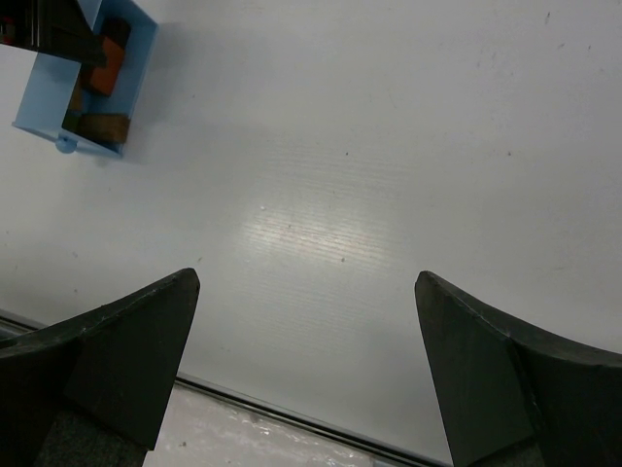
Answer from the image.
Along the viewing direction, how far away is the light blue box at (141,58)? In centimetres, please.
Around 43.7cm.
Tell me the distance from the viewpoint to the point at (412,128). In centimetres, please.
Around 33.3cm.
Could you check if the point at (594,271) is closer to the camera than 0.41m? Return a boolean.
True
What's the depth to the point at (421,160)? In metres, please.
Around 0.327m.
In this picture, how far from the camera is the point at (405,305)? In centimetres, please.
Around 31.3cm.
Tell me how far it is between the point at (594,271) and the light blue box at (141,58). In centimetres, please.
Around 49.5cm.
